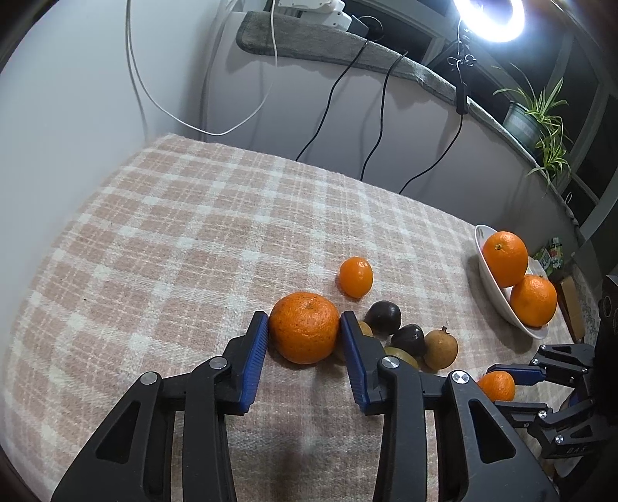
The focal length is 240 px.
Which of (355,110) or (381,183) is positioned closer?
(355,110)

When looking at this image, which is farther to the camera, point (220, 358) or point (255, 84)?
point (255, 84)

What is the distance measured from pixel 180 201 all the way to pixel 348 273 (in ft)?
0.478

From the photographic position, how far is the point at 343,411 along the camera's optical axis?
109mm

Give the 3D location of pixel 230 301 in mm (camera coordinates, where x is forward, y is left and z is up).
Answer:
(135, 44, -27)

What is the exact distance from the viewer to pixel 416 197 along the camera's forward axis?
50.7 cm

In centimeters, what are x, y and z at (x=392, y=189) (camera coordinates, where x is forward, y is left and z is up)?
(49.7, -19.9, 15.1)

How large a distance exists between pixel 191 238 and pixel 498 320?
319 mm

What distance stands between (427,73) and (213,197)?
16.37 inches

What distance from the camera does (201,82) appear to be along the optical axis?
0.306 metres

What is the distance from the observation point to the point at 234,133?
402 mm

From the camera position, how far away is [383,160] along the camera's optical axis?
44.4 centimetres

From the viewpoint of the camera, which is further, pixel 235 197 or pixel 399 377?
pixel 235 197

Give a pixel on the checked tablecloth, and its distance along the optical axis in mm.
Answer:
(174, 231), 155 mm

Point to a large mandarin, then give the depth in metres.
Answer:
[304,328], 0.107 metres

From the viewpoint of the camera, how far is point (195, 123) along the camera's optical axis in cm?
36.2

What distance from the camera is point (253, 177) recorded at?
223 mm

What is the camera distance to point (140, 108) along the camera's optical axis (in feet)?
0.596

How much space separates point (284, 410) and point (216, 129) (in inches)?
18.37
